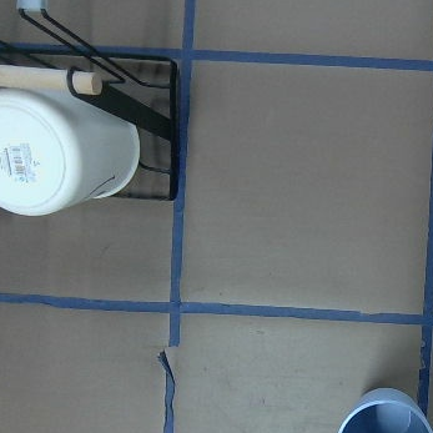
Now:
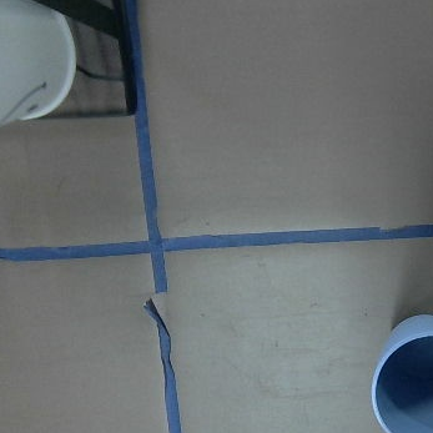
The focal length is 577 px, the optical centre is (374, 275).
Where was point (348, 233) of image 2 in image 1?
[330, 316]
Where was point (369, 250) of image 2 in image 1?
[345, 330]
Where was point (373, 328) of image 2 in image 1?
[341, 391]
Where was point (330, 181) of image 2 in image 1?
[321, 275]
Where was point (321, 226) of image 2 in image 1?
[310, 308]
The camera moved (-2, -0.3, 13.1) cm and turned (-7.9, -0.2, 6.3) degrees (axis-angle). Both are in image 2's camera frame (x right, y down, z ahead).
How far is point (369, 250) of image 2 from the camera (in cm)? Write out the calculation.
Match in image 1: (345, 330)
Lens distortion: small
With the camera's turn undone = (345, 330) rotated by (7.9, 0.2, -6.3) degrees = (349, 253)
Parallax in x = 349 - 369 = -20 px
Pixels from centre = 349 - 374 = -25 px
Depth = (focal length * move right - pixels from centre * move ahead) / parallax = (577 * (-2) - (-25) * 13.1) / (-20) = (-1154 - (-327.5)) / (-20) = -826.5 / (-20) = 41.3 cm
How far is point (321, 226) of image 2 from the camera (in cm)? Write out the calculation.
Match in image 1: (310, 308)
Lens distortion: small
With the camera's turn undone = (310, 308) rotated by (7.9, 0.2, -6.3) degrees = (312, 235)
Parallax in x = 312 - 321 = -9 px, too small to triangulate
Estimated depth: about 41.8 cm
